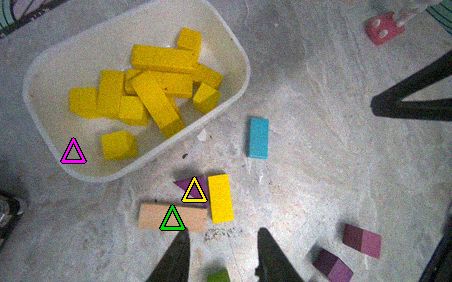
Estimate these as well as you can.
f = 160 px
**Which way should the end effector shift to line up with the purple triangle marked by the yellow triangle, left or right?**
left

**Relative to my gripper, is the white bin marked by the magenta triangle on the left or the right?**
left

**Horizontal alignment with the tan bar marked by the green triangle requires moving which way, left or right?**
left

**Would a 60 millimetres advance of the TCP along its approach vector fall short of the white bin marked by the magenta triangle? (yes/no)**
yes

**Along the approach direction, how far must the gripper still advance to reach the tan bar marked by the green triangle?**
about 87 millimetres

